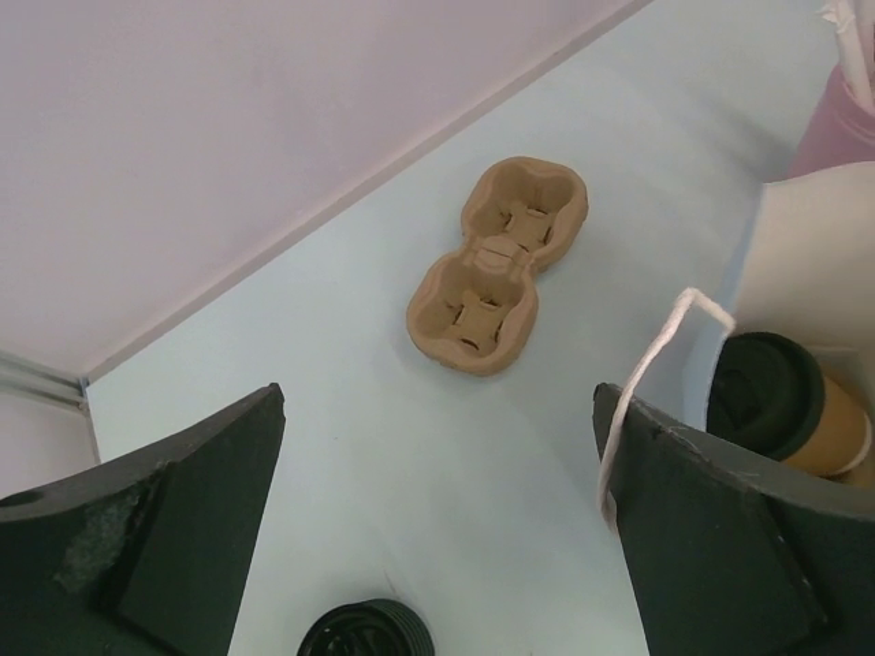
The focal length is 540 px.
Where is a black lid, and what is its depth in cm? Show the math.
Location: (378, 627)
Opposite edges: (313, 627), (424, 627)
Span in pixels = 424 - 313 = 111 px
True span ≈ 8.5 cm
Distance from the camera = focal length · true span / span in pixels = 540 · 8.5 / 111 = 41.4 cm
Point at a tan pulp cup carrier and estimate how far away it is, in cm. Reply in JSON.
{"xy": [472, 310], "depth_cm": 50.6}
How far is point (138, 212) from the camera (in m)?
0.532
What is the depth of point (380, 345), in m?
0.544
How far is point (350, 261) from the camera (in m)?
0.596
